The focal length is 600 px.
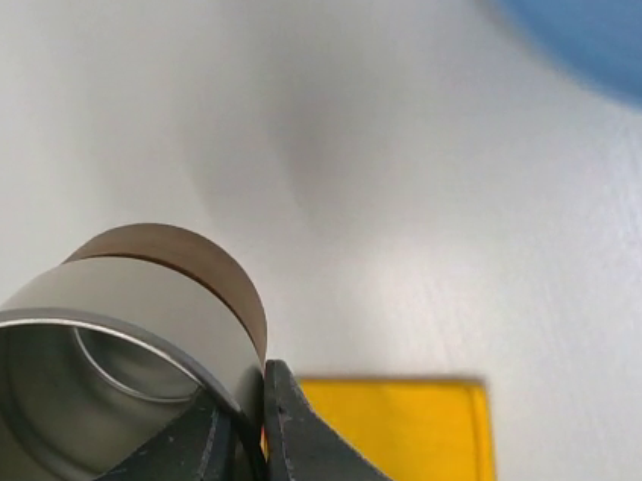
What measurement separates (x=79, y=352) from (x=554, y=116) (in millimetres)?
175

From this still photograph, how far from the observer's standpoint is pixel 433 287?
24.5 cm

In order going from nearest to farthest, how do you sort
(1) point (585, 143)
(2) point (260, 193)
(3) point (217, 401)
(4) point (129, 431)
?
(3) point (217, 401)
(4) point (129, 431)
(1) point (585, 143)
(2) point (260, 193)

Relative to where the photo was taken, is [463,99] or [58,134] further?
[58,134]

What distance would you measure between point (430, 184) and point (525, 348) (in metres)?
0.076

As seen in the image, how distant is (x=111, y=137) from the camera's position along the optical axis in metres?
0.263

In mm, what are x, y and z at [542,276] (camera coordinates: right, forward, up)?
(84, 233, -14)

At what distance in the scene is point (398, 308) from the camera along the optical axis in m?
0.251

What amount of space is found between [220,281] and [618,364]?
172mm

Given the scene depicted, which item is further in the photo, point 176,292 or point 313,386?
point 313,386

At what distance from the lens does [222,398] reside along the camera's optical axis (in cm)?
10.5

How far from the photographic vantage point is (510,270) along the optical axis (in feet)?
0.772

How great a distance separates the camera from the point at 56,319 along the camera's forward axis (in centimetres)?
10.0

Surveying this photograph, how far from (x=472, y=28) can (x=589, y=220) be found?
0.080 metres

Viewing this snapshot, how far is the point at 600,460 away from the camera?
24.6 cm

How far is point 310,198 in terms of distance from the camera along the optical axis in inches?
9.76

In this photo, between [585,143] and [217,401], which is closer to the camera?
[217,401]

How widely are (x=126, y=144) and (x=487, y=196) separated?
6.08 inches

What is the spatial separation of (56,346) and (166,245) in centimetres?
4.3

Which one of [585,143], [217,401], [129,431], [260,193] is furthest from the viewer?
[260,193]

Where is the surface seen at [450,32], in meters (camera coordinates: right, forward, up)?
(0.045, 0.219, 0.072)

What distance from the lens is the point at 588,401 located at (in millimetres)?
241

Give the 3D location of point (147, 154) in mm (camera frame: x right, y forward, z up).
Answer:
(-77, 261, 38)
